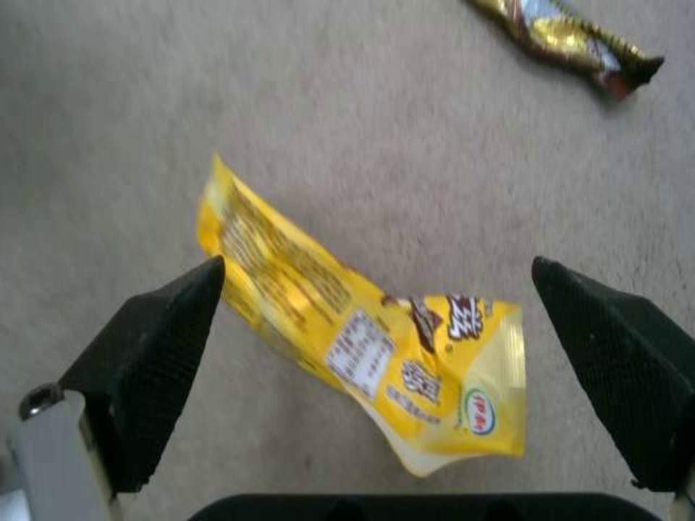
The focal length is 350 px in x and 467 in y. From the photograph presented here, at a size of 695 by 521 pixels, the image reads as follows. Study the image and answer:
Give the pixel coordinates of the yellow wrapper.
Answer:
(363, 354)

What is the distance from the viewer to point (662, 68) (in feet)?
0.855

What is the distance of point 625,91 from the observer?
250 millimetres
